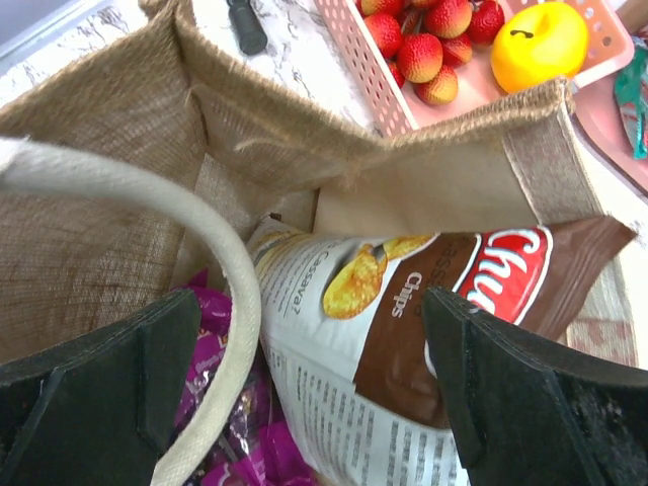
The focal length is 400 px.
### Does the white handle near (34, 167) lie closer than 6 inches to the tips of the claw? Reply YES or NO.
YES

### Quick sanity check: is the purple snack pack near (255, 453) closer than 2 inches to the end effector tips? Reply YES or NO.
NO

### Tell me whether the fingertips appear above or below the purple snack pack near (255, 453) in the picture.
above

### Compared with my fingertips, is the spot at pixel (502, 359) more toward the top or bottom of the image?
bottom

